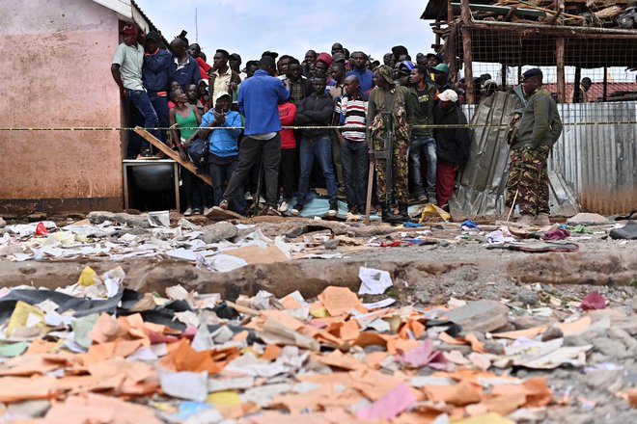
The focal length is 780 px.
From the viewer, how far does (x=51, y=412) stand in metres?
3.36

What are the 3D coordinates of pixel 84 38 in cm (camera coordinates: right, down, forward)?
(-344, -256, 1146)

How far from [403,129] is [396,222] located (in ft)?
4.10

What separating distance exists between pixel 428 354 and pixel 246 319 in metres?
1.30

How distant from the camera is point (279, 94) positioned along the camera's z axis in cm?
1073

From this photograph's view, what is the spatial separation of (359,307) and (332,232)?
11.7 feet

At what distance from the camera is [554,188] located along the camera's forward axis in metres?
11.9

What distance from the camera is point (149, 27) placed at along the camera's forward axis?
42.1ft

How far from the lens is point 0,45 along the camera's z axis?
11.5 metres

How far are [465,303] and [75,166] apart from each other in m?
7.82

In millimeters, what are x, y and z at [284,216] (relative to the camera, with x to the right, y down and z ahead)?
(-498, 63, 11344)

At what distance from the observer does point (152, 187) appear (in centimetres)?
1148

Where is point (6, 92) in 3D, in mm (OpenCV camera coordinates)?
(-4631, -1782, 11578)

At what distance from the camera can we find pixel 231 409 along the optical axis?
3463mm

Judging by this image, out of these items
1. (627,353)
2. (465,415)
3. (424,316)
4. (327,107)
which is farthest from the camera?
(327,107)

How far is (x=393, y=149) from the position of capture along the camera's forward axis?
10.6 meters

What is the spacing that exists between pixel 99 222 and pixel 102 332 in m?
5.63

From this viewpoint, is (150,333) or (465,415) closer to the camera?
(465,415)

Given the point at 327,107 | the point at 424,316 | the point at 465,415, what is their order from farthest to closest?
the point at 327,107 > the point at 424,316 > the point at 465,415

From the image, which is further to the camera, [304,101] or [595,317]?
[304,101]

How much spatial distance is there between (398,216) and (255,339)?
6.53 metres

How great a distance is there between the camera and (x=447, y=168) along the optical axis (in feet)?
39.2

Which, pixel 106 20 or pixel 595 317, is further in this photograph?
pixel 106 20
